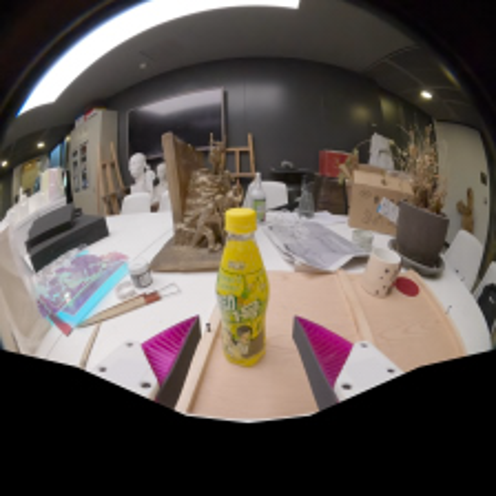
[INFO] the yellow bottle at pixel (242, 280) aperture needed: 0.055 m.
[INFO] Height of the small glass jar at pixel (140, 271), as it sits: 0.064 m.
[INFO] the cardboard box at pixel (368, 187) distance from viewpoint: 0.714 m.
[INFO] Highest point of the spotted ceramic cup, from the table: 0.094 m.
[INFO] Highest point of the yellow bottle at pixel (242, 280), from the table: 0.228 m.
